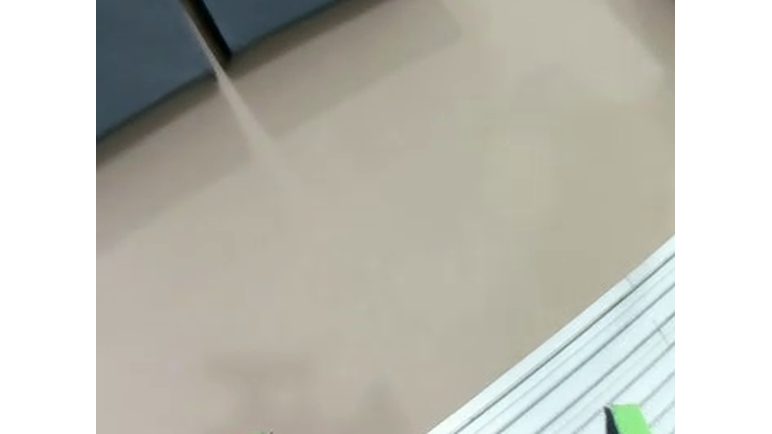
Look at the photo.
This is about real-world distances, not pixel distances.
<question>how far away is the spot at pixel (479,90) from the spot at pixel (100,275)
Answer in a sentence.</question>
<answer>Between the spot at pixel (100,275) and the spot at pixel (479,90), the distance is 386 millimetres.</answer>
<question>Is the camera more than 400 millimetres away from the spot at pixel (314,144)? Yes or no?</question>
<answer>Yes</answer>
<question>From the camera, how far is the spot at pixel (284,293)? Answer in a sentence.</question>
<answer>The estimated depth of the spot at pixel (284,293) from the camera is 491 millimetres.</answer>
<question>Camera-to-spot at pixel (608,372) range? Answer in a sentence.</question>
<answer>Measured from the camera, the spot at pixel (608,372) is 656 millimetres away.</answer>
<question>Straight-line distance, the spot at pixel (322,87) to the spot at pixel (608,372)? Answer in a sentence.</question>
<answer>The 3D distance between the spot at pixel (322,87) and the spot at pixel (608,372) comes to 459 millimetres.</answer>
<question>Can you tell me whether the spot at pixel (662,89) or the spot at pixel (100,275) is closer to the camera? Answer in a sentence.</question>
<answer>The spot at pixel (662,89) and the spot at pixel (100,275) differ in depth, and the closer of them is the spot at pixel (100,275).</answer>
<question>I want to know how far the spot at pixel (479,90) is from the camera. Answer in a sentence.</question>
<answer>Measured from the camera, the spot at pixel (479,90) is 559 millimetres away.</answer>
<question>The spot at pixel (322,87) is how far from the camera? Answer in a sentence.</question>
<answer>The spot at pixel (322,87) appears at a camera distance of 536 millimetres.</answer>
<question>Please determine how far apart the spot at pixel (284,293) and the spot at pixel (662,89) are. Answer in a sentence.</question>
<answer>The estimated distance from the spot at pixel (662,89) to the spot at pixel (284,293) is 451 millimetres.</answer>
